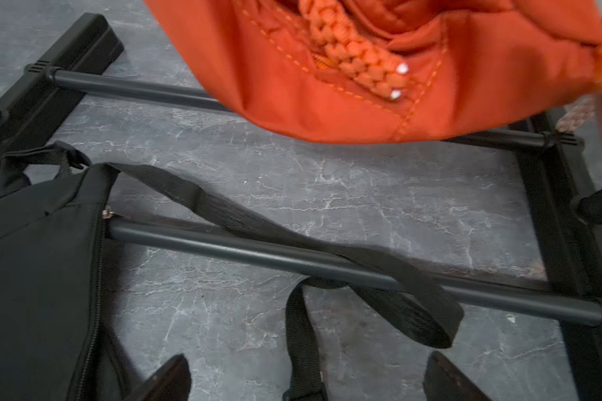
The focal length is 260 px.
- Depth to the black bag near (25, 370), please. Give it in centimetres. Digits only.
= 16.8
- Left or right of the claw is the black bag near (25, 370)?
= left
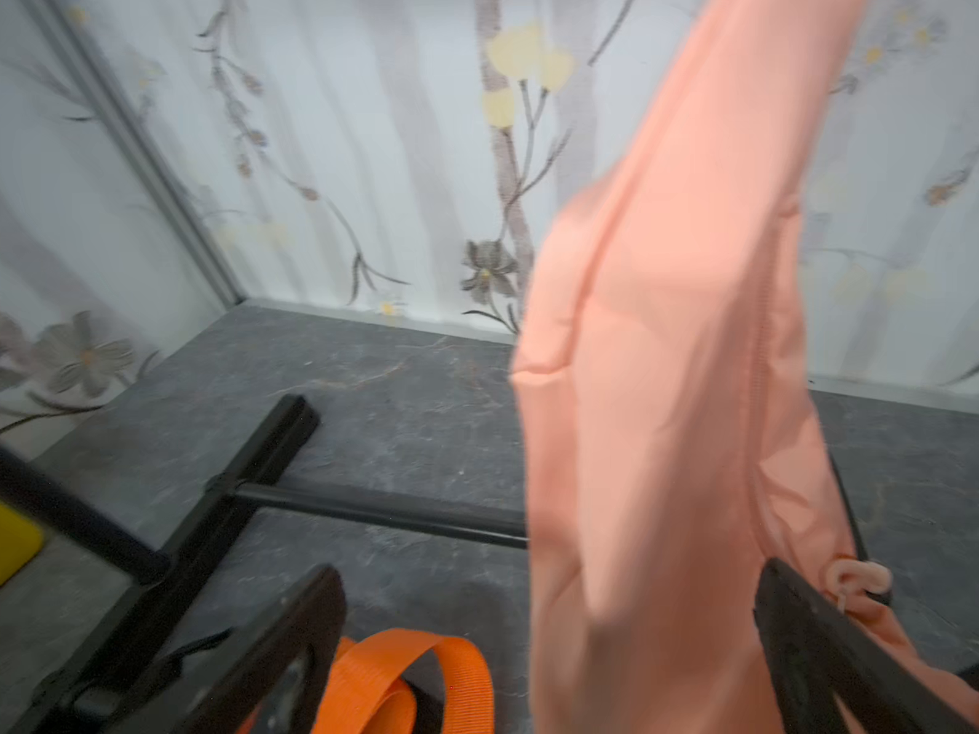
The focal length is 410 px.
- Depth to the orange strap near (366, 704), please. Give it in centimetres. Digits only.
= 22.7
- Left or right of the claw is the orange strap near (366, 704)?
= left
